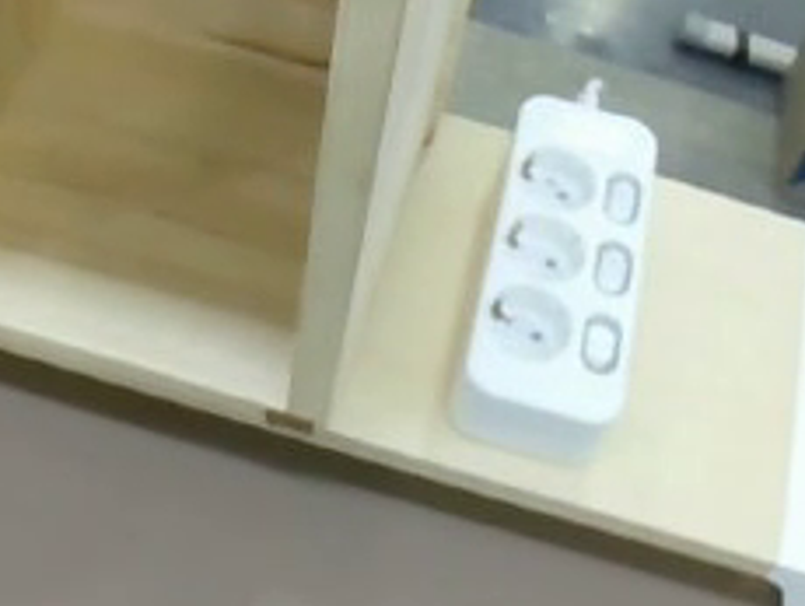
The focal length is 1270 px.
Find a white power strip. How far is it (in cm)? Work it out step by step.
Position in the image: (544, 383)
Opposite edges: (490, 252), (637, 283)
Size in the image = √((637 - 490)² + (283 - 252)²) = 150 px
True size ≈ 6.7 cm
Depth = focal length · true size / size in the image = 1270 · 6.7 / 150 = 56.7 cm
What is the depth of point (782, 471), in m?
0.556
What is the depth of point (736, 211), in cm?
62.8
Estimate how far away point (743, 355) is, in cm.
58.5
